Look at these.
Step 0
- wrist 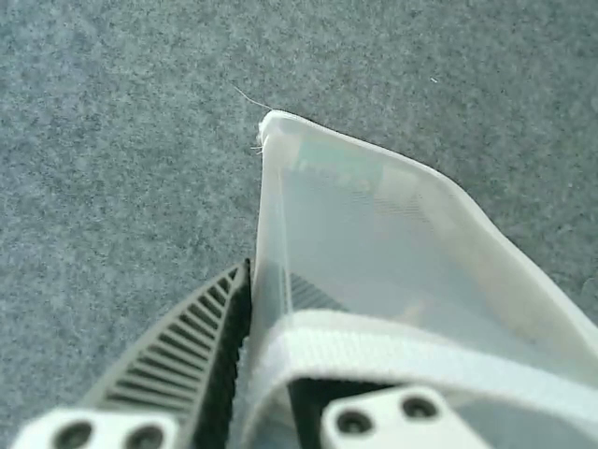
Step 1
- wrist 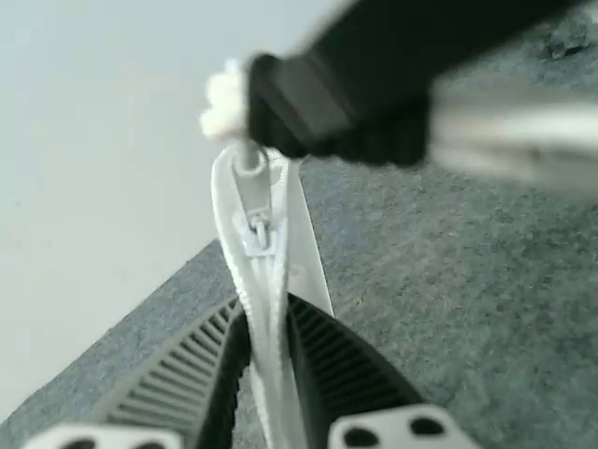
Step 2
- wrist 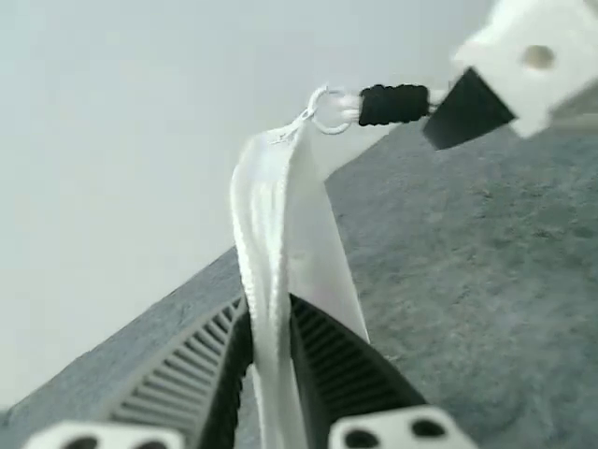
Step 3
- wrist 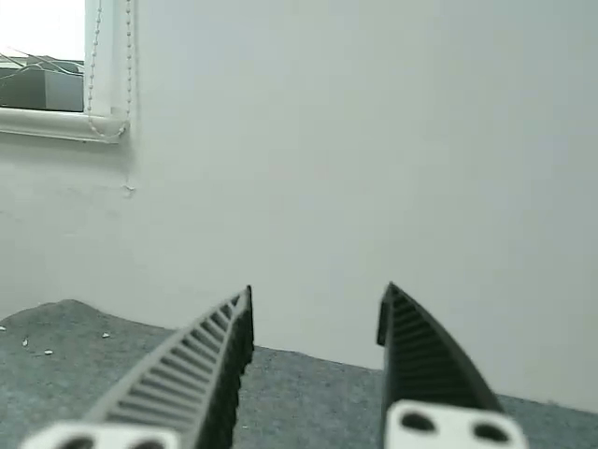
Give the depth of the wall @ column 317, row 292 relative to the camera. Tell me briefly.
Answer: About 21.2 in.
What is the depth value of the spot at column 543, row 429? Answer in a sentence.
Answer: It's about 17.4 in away.
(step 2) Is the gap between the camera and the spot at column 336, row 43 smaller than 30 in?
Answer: Yes.
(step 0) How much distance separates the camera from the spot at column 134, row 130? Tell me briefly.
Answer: Estimated at 10.2 in.
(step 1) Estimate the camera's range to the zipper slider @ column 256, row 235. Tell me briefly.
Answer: 5.4 in or so.
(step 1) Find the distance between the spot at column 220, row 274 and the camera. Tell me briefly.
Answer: 17.8 in or so.
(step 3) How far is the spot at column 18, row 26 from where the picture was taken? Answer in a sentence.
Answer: I'd estimate 21.9 in.
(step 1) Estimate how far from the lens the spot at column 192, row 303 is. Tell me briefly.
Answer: Looks like 17.2 in.
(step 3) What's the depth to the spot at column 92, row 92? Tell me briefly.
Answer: Close to 20.6 in.
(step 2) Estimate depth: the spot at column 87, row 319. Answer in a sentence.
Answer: Its depth is about 20.5 in.
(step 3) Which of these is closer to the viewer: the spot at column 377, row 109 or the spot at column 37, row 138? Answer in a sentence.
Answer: The spot at column 377, row 109 is closer to the camera.
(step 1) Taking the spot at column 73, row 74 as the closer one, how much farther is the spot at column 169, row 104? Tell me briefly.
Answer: by 2.8 in
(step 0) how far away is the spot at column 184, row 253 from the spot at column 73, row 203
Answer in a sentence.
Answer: They're about 2.8 in apart.
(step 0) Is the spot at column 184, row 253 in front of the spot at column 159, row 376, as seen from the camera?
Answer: No.
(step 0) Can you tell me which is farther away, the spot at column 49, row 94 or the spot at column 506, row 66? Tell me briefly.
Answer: Probably the spot at column 506, row 66.
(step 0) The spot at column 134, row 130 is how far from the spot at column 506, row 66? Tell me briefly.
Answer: About 10.4 in apart.
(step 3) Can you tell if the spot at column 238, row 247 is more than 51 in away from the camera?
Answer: No.
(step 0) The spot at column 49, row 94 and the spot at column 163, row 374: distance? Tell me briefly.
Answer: Roughly 9.1 in.
